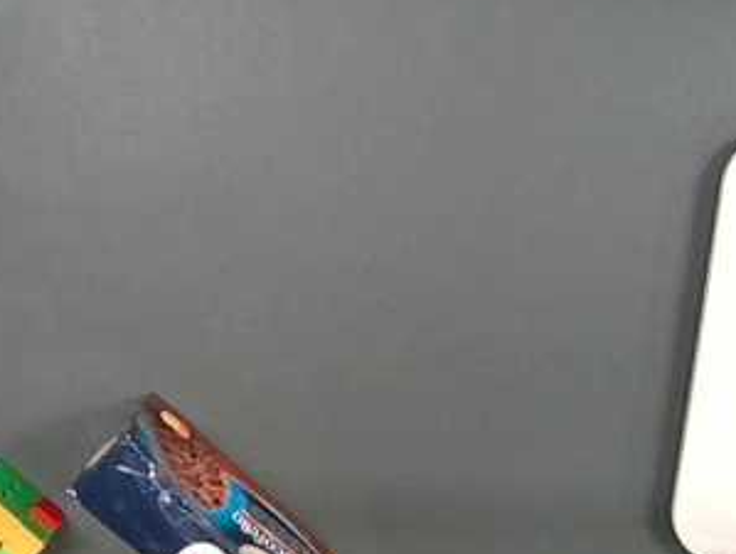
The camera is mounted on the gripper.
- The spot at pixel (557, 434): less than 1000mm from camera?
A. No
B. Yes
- B. Yes
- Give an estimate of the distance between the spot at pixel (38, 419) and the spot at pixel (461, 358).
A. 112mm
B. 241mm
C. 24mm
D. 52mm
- B. 241mm
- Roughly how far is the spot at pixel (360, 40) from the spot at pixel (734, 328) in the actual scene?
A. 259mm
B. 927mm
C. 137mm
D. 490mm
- A. 259mm
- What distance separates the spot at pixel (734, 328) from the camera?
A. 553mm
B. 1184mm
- A. 553mm
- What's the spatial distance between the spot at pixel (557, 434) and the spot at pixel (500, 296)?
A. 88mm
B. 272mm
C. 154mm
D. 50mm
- A. 88mm
